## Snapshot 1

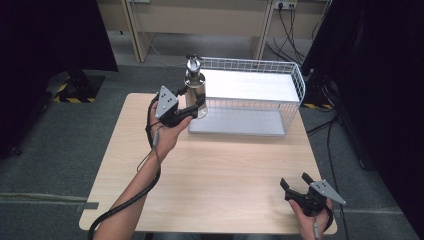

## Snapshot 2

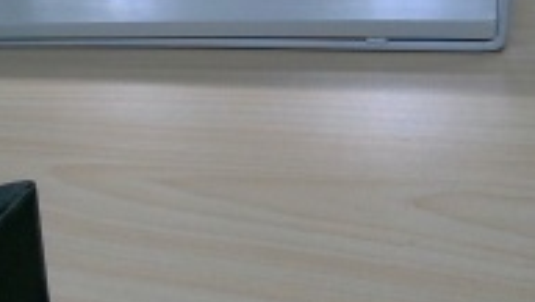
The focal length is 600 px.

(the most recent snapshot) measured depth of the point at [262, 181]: 0.233 metres
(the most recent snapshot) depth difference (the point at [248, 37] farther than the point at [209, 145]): 0.077 metres
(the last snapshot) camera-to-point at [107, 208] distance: 0.229 metres
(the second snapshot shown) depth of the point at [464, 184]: 0.219 metres
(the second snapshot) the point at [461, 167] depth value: 0.227 metres
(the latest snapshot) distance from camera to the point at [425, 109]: 0.262 metres
